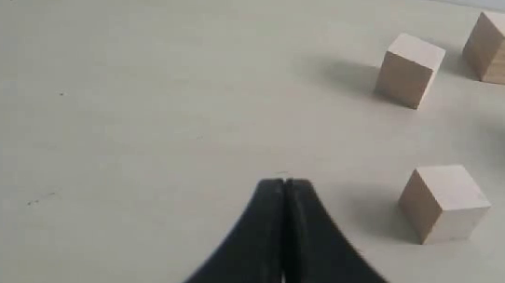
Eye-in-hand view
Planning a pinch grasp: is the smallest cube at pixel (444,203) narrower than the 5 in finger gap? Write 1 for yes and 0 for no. 1
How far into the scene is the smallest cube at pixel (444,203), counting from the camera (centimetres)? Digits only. 30.9
